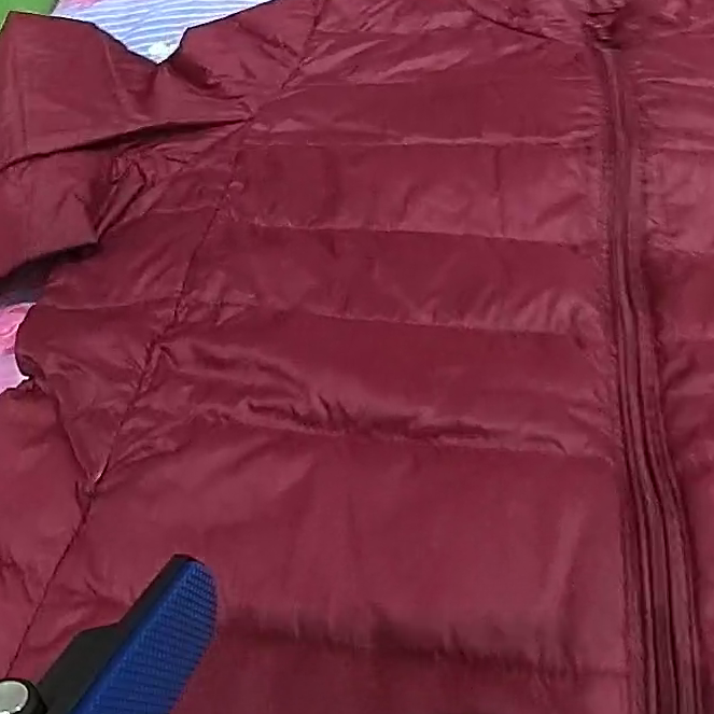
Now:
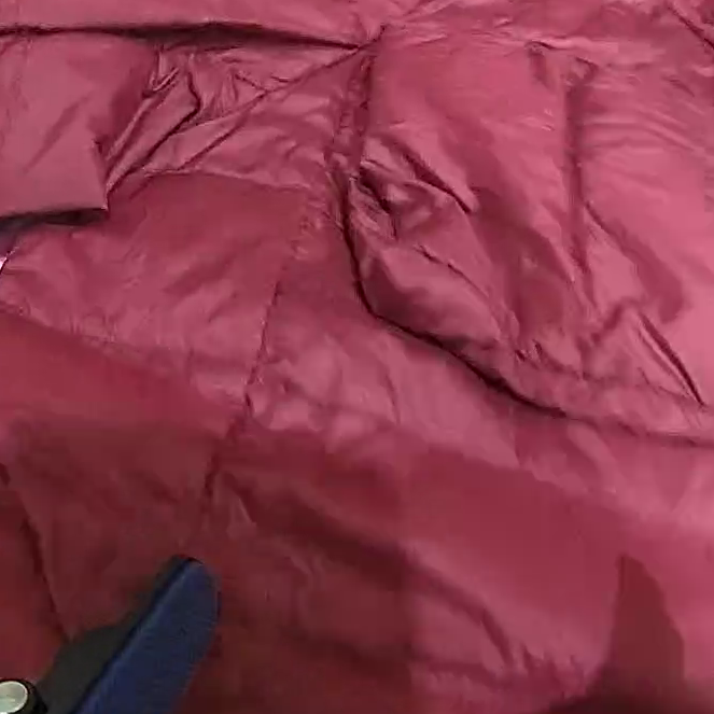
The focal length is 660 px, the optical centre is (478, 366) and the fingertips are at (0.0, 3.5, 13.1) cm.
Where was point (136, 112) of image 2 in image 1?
[108, 193]
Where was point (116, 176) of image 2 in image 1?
[103, 227]
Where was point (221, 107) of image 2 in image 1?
[159, 178]
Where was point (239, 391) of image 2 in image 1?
[174, 311]
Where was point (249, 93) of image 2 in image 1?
[176, 165]
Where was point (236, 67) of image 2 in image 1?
[166, 153]
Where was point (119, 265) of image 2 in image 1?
[105, 270]
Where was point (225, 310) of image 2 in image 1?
[163, 272]
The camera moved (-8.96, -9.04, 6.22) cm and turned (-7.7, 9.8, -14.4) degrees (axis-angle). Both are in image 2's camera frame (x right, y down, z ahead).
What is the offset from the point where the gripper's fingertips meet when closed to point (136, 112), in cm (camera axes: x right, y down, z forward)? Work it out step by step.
Match in image 1: (108, 193)
Lens distortion: too large to triangulate
Estimated depth ≈ 16.3 cm
Right of the camera ≈ -10.0 cm
Down from the camera ≈ -7.4 cm
Offset = (right, down, depth) - fingertips = (-10.0, -7.4, 16.3) - (0.0, 3.5, 13.1) = (-10.0, -10.9, 3.2) cm
Would closing now pinch that exact spot? no
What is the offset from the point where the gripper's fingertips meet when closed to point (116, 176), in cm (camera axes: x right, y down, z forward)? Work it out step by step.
Match in image 1: (103, 227)
Lens distortion: too large to triangulate
Estimated depth ≈ 15.6 cm
Right of the camera ≈ -9.9 cm
Down from the camera ≈ -5.2 cm
Offset = (right, down, depth) - fingertips = (-9.9, -5.2, 15.6) - (0.0, 3.5, 13.1) = (-9.9, -8.7, 2.5) cm
Would closing now pinch that exact spot? no
